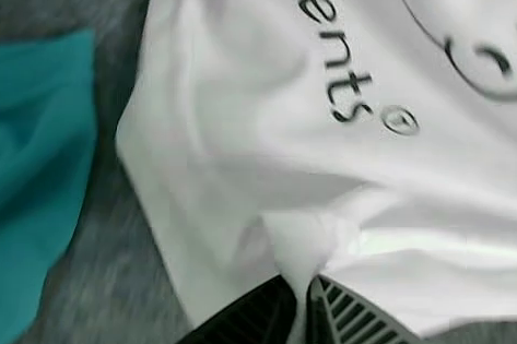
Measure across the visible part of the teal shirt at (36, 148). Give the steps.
True size ~ 9.5 cm
Edges: (36, 42), (36, 312)
Size in the image = 312 - 42 = 270 px
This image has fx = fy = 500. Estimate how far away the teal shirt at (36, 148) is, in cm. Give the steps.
Distance = focal length * true size / size in the image = 500 * 9.5 / 270 = 17.6 cm
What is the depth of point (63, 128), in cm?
17.2
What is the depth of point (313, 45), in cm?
16.3
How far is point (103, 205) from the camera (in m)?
0.174
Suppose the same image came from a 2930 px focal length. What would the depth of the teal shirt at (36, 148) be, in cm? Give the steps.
Distance = focal length * true size / size in the image = 2930 * 9.5 / 270 = 103.1 cm
